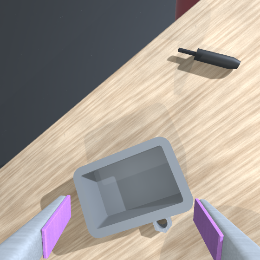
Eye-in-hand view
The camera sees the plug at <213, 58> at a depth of 0.154 meters.
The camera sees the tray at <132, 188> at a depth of 0.164 meters.
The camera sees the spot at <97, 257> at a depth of 0.167 meters.
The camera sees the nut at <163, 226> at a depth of 0.152 meters.
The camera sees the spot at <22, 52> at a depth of 1.116 meters.
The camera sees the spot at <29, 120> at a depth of 1.039 meters.
